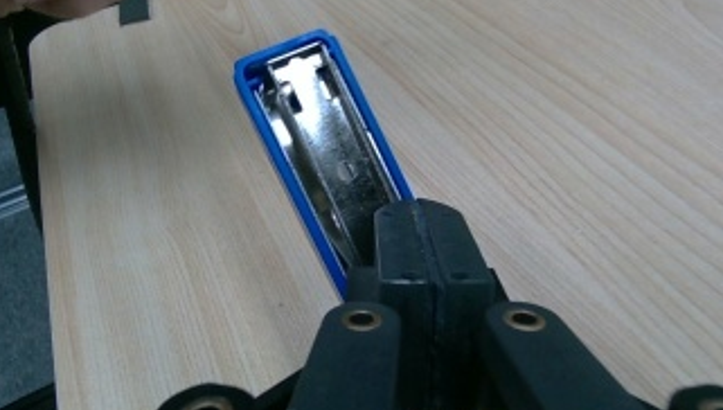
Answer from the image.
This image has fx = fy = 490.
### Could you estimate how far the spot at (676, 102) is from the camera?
approx. 23 cm

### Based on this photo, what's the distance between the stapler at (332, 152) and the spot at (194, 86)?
approx. 21 cm

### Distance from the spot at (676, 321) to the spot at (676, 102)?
approx. 12 cm

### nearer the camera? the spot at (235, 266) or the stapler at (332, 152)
the stapler at (332, 152)

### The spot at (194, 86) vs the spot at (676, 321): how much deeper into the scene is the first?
approx. 12 cm

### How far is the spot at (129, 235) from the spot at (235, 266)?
approx. 5 cm

